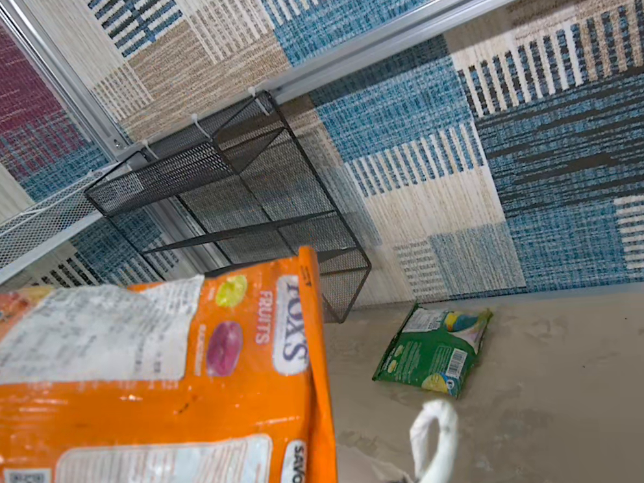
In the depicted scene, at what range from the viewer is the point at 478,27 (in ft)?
1.582

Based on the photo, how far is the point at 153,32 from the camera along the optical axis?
2.332 feet

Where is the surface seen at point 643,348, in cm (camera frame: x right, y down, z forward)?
(35.9, 11.3, 42.9)

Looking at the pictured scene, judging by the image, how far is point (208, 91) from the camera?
0.724 m

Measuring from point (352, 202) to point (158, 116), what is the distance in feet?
1.160

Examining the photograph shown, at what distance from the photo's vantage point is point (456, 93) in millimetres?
537

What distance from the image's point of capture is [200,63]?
0.702m

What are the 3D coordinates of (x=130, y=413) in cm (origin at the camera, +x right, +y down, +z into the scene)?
(-5.7, 5.0, 14.7)

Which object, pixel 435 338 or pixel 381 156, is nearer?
pixel 435 338

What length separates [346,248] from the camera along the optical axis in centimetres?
71.8

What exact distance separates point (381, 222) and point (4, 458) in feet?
1.992

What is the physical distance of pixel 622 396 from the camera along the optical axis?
1.318 feet

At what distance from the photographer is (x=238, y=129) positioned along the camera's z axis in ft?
2.241

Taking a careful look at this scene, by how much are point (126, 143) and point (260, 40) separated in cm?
37.7

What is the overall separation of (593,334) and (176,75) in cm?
69.2

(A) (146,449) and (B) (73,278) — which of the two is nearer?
(A) (146,449)

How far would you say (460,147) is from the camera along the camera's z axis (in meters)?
0.572

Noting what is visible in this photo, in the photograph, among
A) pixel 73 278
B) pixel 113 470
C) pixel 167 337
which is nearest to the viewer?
pixel 113 470

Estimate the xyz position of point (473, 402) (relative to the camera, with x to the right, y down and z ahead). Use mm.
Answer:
(185, 185, 503)

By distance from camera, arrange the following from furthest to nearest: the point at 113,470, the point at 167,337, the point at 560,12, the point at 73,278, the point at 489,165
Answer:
the point at 73,278 > the point at 489,165 > the point at 560,12 > the point at 167,337 > the point at 113,470

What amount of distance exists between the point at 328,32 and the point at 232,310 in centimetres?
48.8

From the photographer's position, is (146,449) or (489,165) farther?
(489,165)

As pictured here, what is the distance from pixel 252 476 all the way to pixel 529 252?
0.570 m
